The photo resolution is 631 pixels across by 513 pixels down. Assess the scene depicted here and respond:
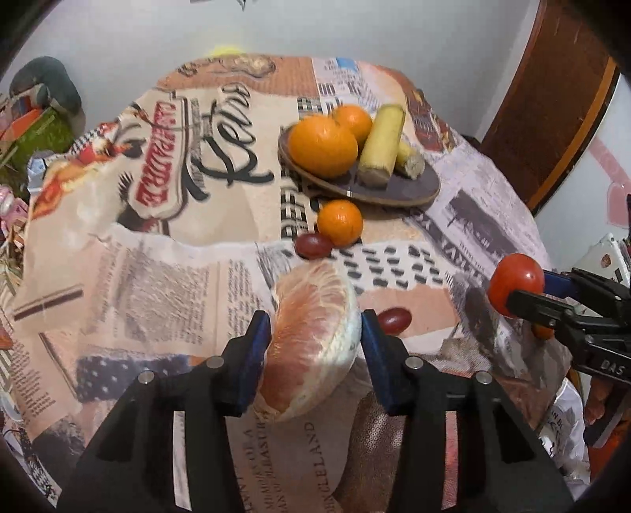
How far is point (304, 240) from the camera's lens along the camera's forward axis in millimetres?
180

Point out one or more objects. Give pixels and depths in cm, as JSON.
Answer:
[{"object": "red grape", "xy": [314, 245], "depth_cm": 17.9}, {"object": "peeled pink pomelo segment", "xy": [312, 343], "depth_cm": 9.8}, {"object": "dark plate", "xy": [414, 190], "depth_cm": 24.9}]

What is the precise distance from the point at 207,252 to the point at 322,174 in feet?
0.40

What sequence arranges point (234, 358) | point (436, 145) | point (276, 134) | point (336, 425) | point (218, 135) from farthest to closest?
point (436, 145)
point (276, 134)
point (218, 135)
point (336, 425)
point (234, 358)

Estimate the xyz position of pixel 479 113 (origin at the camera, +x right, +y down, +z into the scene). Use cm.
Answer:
(143.6, -123.9, 150.0)

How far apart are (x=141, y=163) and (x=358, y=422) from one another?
0.986 ft

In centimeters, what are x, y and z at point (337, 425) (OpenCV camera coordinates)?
(1.2, 9.6, 11.1)

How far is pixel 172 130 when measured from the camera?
26.9 cm

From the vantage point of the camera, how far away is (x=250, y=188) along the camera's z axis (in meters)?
0.22

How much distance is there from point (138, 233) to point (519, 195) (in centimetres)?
227.5

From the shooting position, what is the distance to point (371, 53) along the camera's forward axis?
1.01m

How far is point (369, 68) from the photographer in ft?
1.50

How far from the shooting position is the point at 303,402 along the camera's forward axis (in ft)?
0.30

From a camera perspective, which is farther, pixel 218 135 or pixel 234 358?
pixel 218 135

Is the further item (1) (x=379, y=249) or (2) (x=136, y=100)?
(2) (x=136, y=100)

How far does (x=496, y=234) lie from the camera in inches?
9.82

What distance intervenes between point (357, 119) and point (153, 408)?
293 millimetres

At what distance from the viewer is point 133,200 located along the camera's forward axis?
169mm
